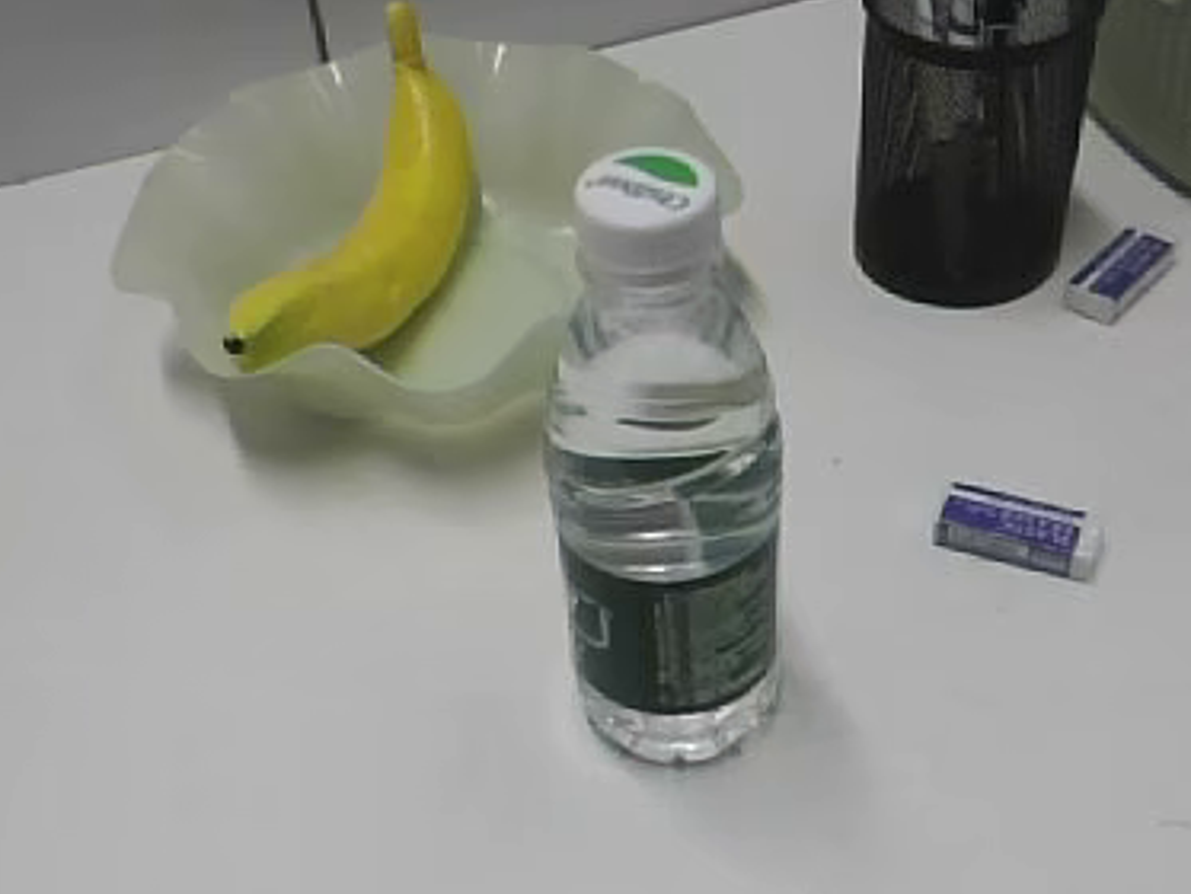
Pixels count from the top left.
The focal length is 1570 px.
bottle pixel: [665, 477]
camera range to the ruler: No ruler visible
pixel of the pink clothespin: No pink clothespin visible
